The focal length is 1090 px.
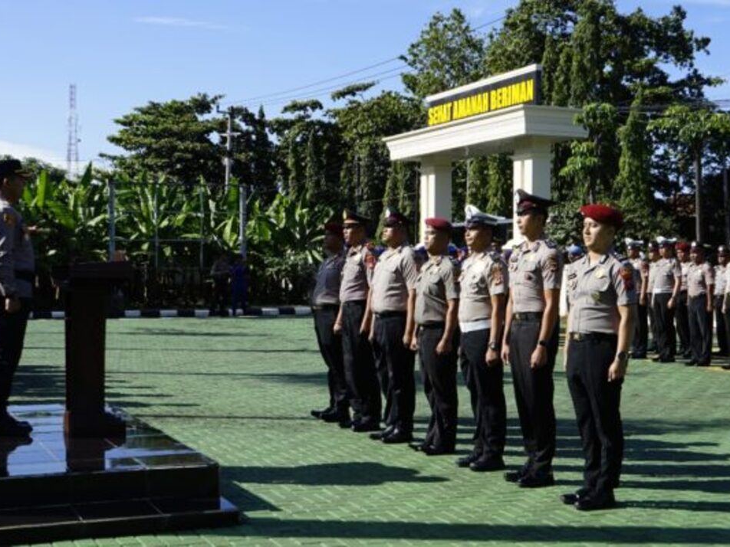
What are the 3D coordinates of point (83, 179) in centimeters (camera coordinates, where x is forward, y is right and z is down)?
(2962, -767, -256)

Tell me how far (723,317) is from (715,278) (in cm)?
64

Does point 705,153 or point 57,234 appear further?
point 705,153

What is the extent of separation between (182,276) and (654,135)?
2577cm

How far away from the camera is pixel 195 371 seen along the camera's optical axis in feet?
46.4

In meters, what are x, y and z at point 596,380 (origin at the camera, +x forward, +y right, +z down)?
(6.28, 1.33, 0.62)

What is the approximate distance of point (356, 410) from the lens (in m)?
9.31

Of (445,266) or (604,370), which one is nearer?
(604,370)

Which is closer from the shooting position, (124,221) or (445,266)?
(445,266)

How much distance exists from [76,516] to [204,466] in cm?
78

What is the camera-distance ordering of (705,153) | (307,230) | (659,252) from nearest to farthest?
(659,252), (307,230), (705,153)

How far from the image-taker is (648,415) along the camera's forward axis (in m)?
10.4

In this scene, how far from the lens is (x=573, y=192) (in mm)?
42370

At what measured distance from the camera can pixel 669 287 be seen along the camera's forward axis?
16862 mm

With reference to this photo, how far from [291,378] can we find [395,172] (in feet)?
119

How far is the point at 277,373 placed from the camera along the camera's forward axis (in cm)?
1403

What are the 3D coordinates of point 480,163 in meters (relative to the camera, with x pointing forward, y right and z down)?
(45.13, 4.77, -4.55)

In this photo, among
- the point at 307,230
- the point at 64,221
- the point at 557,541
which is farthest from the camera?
the point at 307,230

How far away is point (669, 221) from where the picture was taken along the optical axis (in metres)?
39.3

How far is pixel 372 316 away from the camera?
29.8ft

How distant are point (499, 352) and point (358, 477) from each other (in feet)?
4.18

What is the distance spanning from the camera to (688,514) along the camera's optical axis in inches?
239

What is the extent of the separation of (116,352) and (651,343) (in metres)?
8.94
